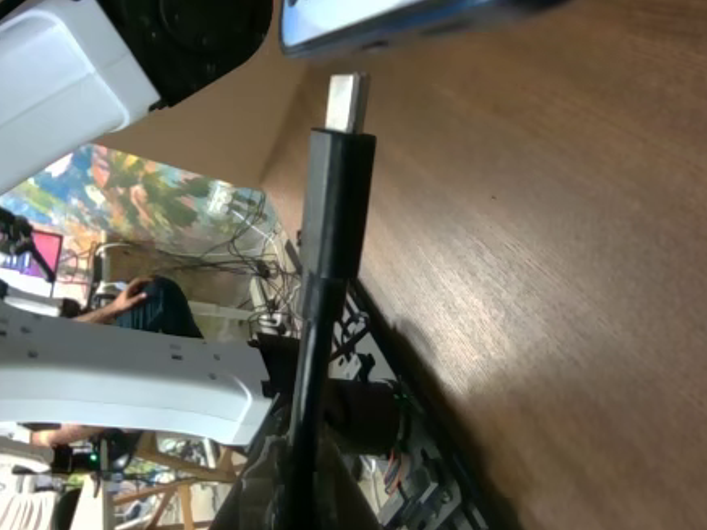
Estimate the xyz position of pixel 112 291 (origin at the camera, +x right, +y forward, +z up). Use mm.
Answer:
(-1081, 2262, -120)

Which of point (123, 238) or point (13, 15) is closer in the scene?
point (13, 15)

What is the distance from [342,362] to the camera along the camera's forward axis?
21.11 inches

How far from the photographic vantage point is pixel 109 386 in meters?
0.31

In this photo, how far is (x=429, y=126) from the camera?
547mm

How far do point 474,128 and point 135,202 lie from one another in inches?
99.11

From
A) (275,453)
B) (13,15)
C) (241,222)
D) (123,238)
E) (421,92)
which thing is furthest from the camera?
(241,222)

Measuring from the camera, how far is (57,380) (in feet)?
0.95

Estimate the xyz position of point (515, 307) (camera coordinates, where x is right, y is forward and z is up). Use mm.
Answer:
(123, 416, -33)

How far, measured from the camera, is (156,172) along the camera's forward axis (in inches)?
104.11

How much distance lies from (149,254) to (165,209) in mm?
259

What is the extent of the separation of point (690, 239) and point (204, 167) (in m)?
0.72

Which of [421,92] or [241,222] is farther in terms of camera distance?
[241,222]

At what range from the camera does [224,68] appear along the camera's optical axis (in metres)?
0.23

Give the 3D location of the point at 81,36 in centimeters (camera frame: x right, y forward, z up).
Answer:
(-10.8, 19.9, 9.1)

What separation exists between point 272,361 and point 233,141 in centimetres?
56.3

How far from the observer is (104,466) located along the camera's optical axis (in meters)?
1.47

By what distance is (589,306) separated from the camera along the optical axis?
366mm

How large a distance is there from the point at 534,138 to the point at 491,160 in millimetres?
45

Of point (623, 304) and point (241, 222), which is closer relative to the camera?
point (623, 304)

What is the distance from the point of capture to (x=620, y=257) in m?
0.35

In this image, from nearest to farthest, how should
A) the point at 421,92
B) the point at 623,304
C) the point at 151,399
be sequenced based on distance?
the point at 151,399 < the point at 623,304 < the point at 421,92

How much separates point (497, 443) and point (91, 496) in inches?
63.50
